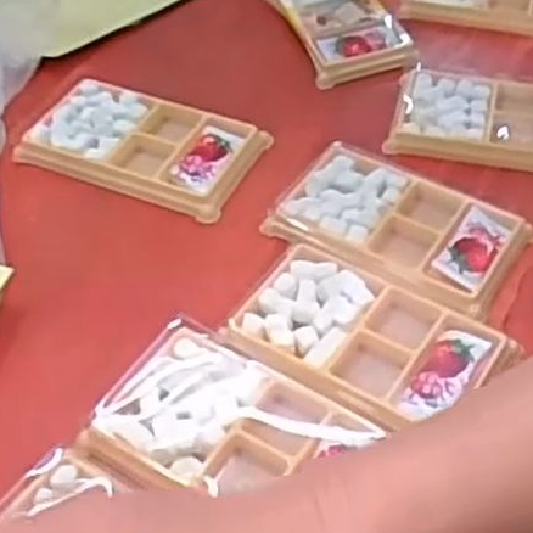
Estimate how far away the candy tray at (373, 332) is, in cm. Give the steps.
Opposite edges: (263, 279), (478, 386)
Real span ≈ 12.2 cm
Span in the image = √((478 − 263)² + (386 − 279)²) = 240 px
Focal length ≈ 910 px
Depth = focal length × real span / span in the image = 910 × 12.2 / 240 = 46.3 cm
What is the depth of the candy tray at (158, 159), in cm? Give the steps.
Opposite edges: (43, 114), (241, 180)
Real span ≈ 12.8 cm
Span in the image = √((241 − 43)² + (180 − 114)²) = 209 px
Depth = focal length × real span / span in the image = 910 × 12.8 / 209 = 55.7 cm
